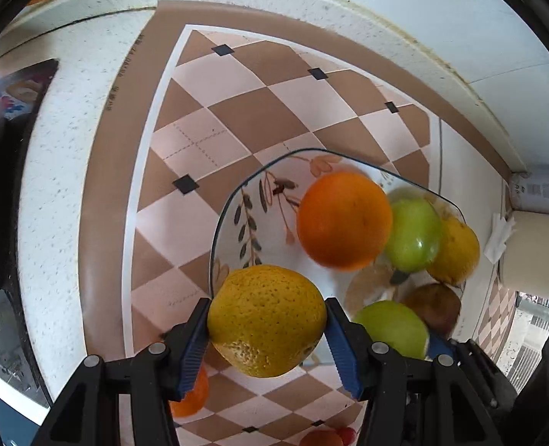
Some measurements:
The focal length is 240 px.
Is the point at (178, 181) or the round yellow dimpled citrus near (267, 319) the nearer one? round yellow dimpled citrus near (267, 319)
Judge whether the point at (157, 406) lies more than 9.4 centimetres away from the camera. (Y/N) N
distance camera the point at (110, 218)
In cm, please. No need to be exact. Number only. 14
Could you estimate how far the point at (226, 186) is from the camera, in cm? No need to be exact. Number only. 16
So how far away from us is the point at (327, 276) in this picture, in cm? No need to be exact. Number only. 18
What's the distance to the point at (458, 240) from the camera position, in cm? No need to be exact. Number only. 15
